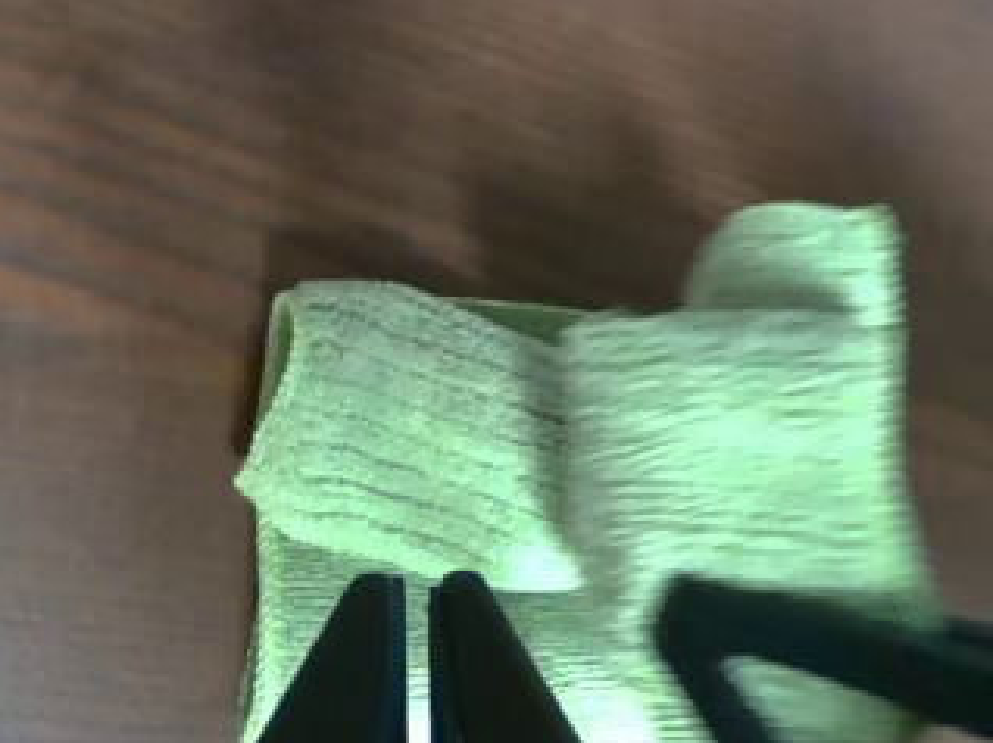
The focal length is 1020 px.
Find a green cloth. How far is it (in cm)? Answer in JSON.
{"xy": [569, 451], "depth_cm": 20.7}
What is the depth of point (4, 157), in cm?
24.0
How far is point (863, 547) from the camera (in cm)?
17.0
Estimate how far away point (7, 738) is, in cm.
21.8
